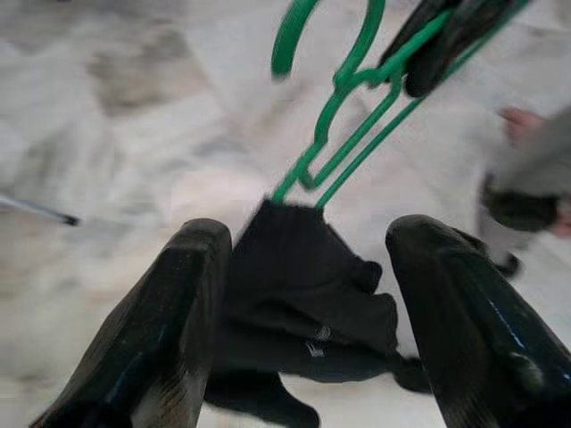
Give me the depth of the spot at pixel 13,160. Roughly is fine. -> 101 cm
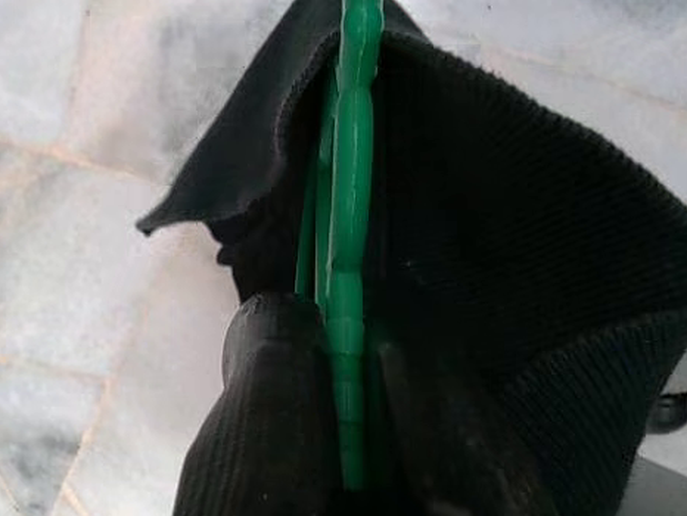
Give me the depth of the spot at pixel 5,274. Roughly is fine. -> 62 cm
